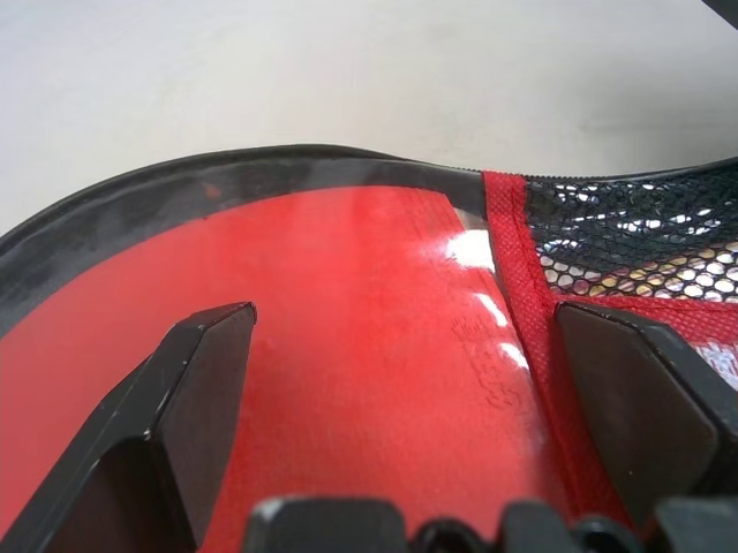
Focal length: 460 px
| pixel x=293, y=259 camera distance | 5 inches |
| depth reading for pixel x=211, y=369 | 3 inches |
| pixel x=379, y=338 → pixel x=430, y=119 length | 4 inches |
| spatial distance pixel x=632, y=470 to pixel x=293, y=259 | 3 inches |
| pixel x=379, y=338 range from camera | 4 inches |
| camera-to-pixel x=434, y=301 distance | 4 inches |
